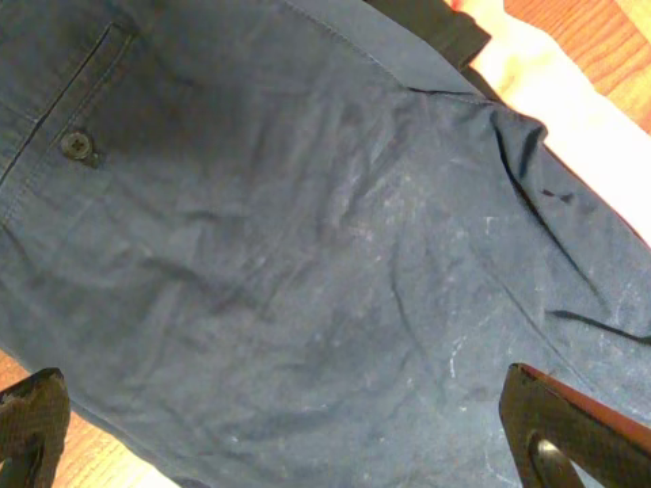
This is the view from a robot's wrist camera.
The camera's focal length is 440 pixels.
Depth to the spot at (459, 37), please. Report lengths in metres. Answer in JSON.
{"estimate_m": 0.281}

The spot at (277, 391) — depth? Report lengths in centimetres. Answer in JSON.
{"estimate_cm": 24.9}

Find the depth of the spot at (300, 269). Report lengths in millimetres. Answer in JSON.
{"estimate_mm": 252}

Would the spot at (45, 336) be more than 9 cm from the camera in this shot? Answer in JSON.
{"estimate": true}

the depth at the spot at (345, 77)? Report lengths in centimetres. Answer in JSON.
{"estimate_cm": 25.8}

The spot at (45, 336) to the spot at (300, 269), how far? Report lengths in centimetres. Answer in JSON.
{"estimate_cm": 14.3}

